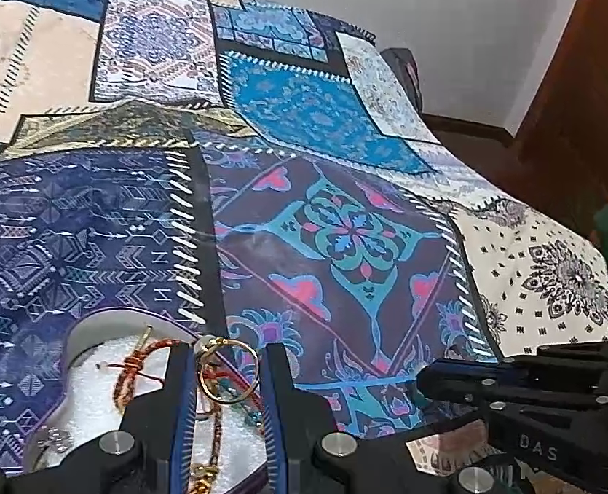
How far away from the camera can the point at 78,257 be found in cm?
21.8

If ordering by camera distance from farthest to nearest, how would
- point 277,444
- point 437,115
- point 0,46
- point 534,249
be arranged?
1. point 437,115
2. point 0,46
3. point 534,249
4. point 277,444

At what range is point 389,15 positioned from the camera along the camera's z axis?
4.986 feet

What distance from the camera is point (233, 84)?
571 millimetres

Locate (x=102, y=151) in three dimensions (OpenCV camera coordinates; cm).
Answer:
(-13.5, -6.6, 27.7)

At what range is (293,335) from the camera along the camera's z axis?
0.793ft

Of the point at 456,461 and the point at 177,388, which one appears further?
the point at 456,461

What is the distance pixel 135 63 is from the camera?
1.703 feet

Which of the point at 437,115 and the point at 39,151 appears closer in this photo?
the point at 39,151

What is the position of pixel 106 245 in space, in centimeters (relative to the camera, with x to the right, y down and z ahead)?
(-10.9, -0.1, 23.2)

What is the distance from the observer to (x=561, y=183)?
6.041 feet

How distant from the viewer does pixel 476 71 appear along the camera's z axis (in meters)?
1.858

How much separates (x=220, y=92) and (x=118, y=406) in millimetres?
477

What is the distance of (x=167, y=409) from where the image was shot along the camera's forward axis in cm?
8.8

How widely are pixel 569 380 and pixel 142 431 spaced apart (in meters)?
0.198

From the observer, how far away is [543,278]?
1.113 ft

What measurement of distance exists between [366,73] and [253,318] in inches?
23.74

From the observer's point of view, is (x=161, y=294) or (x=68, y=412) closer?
(x=68, y=412)

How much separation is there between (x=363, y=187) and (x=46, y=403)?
0.896 feet

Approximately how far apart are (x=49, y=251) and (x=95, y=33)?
455 mm

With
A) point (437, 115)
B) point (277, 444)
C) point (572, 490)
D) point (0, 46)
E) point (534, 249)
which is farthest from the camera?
point (437, 115)

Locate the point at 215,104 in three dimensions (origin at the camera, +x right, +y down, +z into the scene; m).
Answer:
(-0.097, -0.162, 0.482)

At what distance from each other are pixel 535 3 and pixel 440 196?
1.898m
